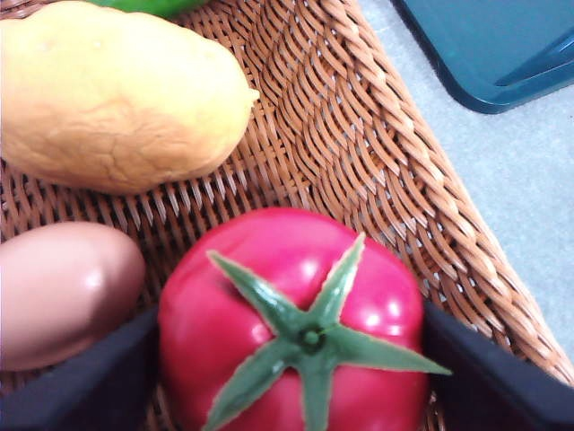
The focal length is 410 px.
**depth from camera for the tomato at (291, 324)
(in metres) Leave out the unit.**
0.091

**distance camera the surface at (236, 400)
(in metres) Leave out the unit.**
0.087

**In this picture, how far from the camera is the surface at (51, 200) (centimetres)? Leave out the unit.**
17.3

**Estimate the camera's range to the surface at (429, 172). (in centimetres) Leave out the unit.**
13.9

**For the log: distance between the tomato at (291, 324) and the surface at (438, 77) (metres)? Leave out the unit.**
0.191

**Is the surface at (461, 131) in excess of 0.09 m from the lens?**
Yes.

